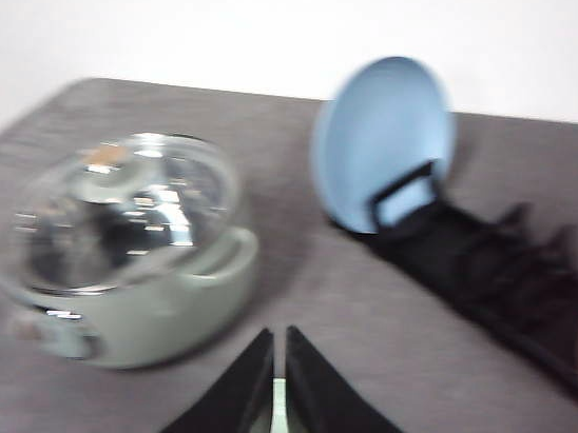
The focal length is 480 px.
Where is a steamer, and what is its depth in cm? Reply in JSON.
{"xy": [127, 252], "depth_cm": 57.9}
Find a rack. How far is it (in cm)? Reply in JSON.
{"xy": [490, 273], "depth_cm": 50.0}
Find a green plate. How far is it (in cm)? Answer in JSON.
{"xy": [280, 398], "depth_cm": 11.2}
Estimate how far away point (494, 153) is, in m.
0.671
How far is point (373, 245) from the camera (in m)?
0.560
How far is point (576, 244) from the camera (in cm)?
53.5
